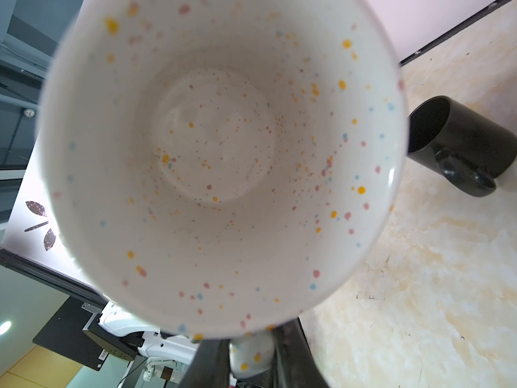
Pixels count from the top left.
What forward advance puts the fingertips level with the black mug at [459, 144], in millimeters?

That'd be 187 millimeters.

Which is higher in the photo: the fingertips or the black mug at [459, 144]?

The black mug at [459, 144] is higher in the photo.

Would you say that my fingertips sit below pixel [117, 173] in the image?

Yes.

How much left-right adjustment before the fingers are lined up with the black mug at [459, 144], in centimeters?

Maybe 25.2 centimeters right.

